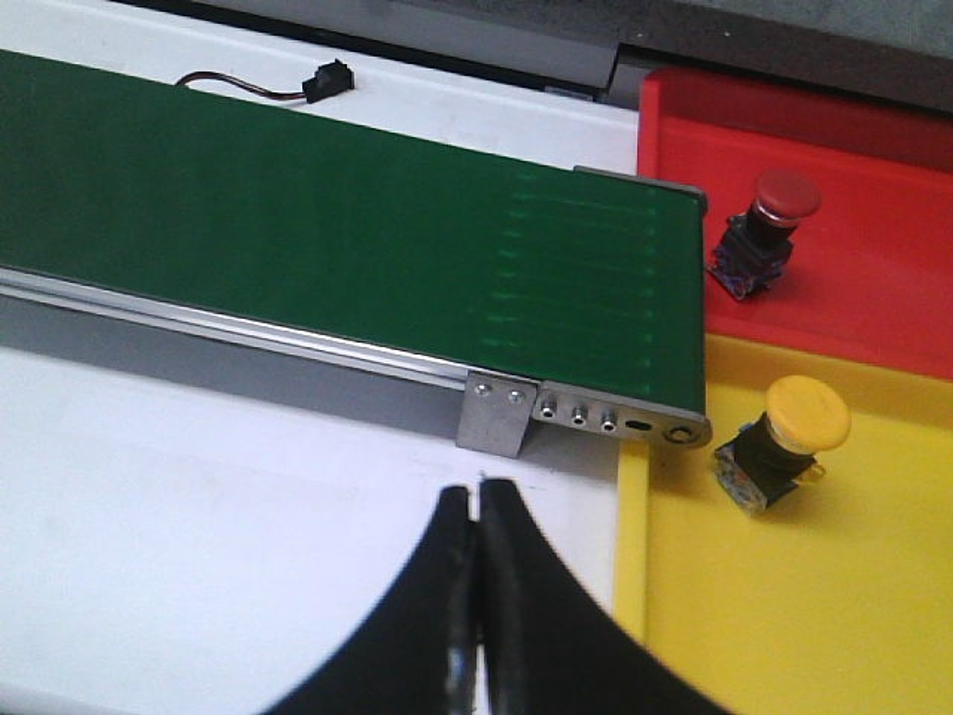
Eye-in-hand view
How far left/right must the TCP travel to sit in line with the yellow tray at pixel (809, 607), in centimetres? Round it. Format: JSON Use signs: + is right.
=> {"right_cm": 16}
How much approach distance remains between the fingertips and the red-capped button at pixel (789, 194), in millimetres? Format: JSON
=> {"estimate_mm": 320}
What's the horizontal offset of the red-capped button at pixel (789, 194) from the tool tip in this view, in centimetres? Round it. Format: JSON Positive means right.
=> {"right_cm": 17}
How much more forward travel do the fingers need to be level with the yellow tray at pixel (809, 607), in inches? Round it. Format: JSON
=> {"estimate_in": 7}
